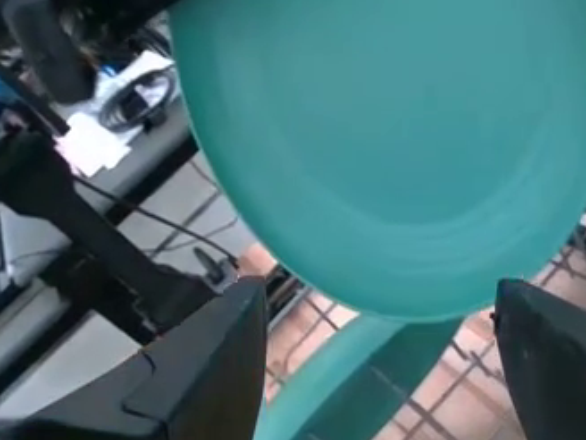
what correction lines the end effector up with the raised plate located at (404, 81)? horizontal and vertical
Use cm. Right by 2.4 centimeters, up by 1.5 centimeters
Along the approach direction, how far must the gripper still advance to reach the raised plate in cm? ~18.3 centimeters
